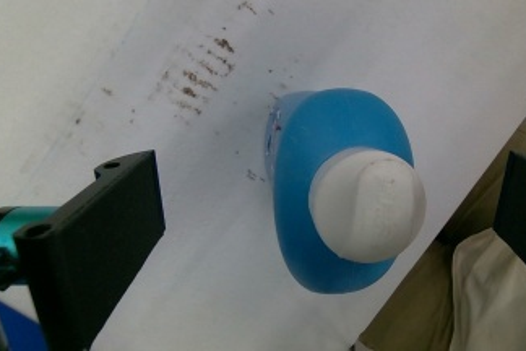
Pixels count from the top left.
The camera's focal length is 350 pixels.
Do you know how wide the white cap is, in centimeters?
3.2 cm
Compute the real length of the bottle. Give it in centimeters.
7.3 cm
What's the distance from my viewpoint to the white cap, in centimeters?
9.2 cm
